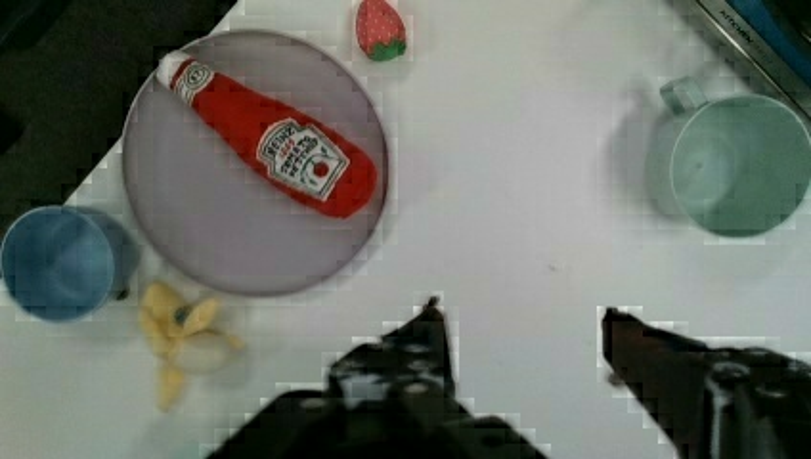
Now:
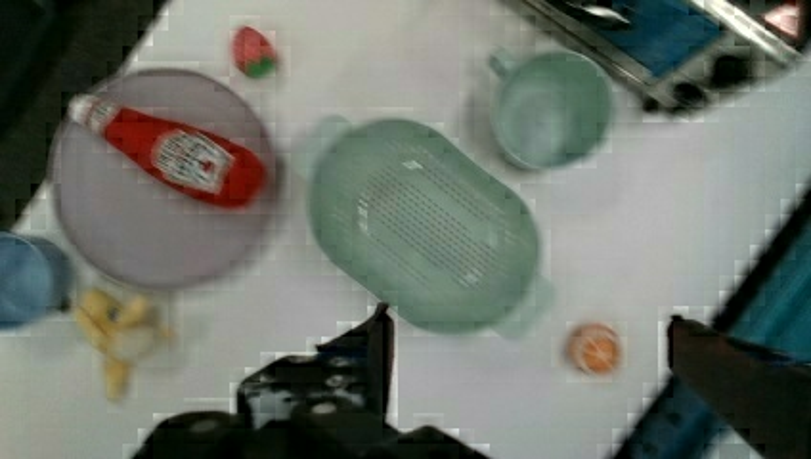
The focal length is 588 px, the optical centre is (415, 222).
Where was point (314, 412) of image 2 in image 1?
on the gripper
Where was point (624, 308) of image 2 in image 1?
[481, 291]
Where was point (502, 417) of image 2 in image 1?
hidden
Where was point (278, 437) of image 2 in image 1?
on the gripper
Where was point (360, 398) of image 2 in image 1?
on the gripper
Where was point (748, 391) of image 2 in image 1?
on the gripper
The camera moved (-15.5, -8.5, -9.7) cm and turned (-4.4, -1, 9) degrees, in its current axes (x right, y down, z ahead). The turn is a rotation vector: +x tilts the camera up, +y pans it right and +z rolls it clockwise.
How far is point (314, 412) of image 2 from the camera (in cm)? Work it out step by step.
Same point in image 1: it moves with the camera, so can't triangulate
Depth by eye ~ 10.0 cm
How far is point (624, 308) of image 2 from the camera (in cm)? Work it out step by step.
Same point in image 1: (481, 291)
Lens distortion: small
Without the rotation = (481, 291) rotated by (4.4, 1, -9) degrees = (497, 234)
Parallax in x = 497 - 624 = -127 px
Pixels from centre = 497 - 415 = 82 px
Depth = (focal length * move right - pixels from centre * move ahead) / parallax = (588 * (-15.5) - 82 * (-9.7)) / (-127) = (-9114 - (-795.4)) / (-127) = -8318.6 / (-127) = 65.5 cm
